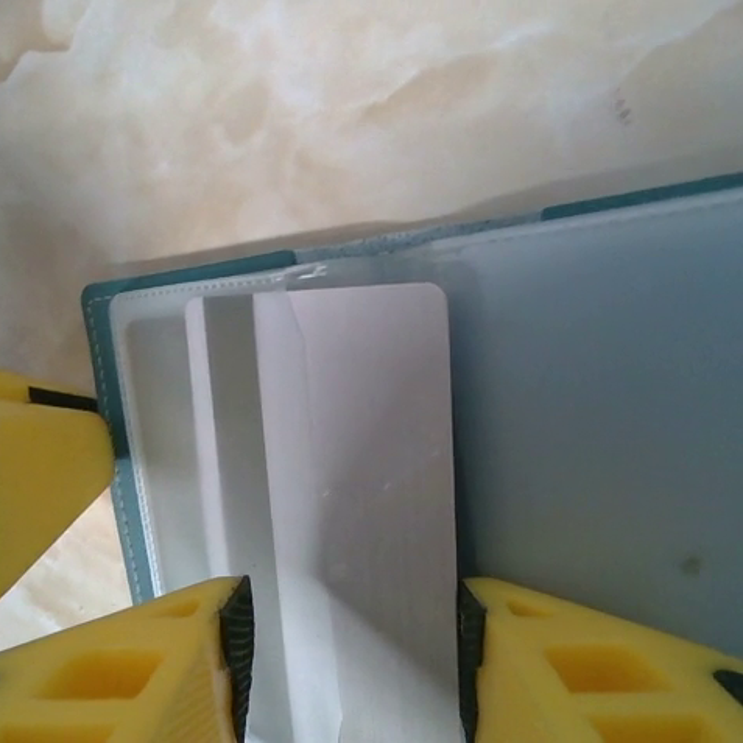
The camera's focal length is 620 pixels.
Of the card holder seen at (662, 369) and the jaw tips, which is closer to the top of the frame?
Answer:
the card holder seen at (662, 369)
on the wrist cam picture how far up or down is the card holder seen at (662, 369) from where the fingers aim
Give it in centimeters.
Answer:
3.9 centimeters up
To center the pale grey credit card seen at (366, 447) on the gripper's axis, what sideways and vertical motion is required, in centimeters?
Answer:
0.2 centimeters right and 2.0 centimeters up
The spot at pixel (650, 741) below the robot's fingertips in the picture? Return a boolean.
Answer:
true
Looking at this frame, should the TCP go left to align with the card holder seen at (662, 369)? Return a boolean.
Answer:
false
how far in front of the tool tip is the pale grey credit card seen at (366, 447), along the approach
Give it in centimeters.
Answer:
around 1.4 centimeters
